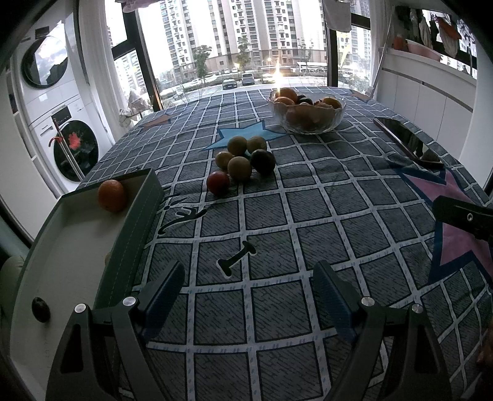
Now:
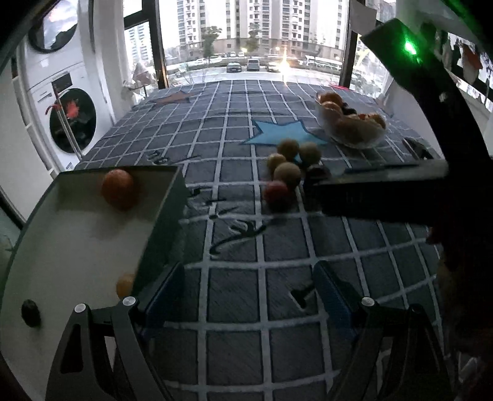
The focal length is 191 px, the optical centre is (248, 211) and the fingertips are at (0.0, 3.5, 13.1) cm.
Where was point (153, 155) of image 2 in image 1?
[134, 170]
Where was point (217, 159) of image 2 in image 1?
[180, 166]
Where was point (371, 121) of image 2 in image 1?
[321, 105]
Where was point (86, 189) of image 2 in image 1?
[85, 202]
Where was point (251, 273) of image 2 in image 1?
[187, 246]
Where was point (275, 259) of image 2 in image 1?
[209, 234]
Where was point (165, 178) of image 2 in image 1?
[141, 180]
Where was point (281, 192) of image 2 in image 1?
[218, 180]
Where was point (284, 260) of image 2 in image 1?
[217, 235]
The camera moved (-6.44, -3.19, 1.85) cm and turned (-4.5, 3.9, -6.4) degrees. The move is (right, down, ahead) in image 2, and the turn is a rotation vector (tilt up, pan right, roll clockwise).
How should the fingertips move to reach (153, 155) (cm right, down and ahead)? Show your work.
Match in image 1: (134, 170)
Lens distortion: too large to triangulate
Depth by eye ≈ 22.5 cm
Right of the camera ≈ -12.7 cm
Down from the camera ≈ -7.4 cm
Offset = (right, down, depth) - fingertips = (-12.7, -7.4, 22.5) - (0.0, 3.5, 13.1) = (-12.7, -10.9, 9.4) cm
Between the fingers? no
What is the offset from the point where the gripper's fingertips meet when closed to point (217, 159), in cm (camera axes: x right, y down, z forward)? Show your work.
Match in image 1: (180, 166)
Lens distortion: too large to triangulate
Depth by eye ≈ 21.2 cm
Right of the camera = (x - centre x) * depth / focal length = (217 - 248) * 21.2 / 191 = -3.4 cm
Down from the camera = (y - centre y) * depth / focal length = (159 - 211) * 21.2 / 191 = -5.8 cm
Offset = (right, down, depth) - fingertips = (-3.4, -5.8, 21.2) - (0.0, 3.5, 13.1) = (-3.4, -9.3, 8.1) cm
Between the fingers? no
